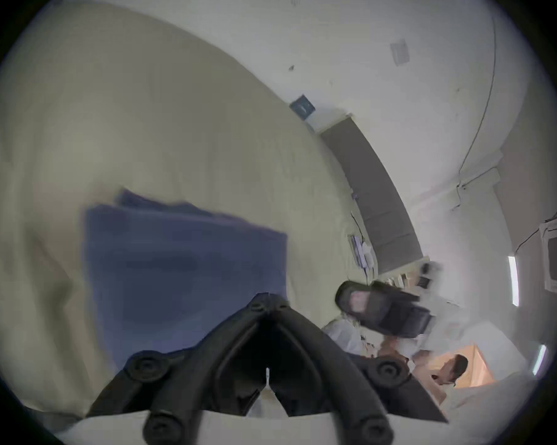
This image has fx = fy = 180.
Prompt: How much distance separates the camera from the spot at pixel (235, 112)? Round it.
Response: Looks like 0.42 meters.

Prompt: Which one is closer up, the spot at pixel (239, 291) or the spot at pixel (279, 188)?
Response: The closer one is the spot at pixel (239, 291).

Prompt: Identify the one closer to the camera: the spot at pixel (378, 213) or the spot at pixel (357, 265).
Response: Should be the spot at pixel (357, 265).

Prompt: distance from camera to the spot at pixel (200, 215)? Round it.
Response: Maybe 0.21 meters.

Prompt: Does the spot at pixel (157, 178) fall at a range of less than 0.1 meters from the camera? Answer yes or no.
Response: No

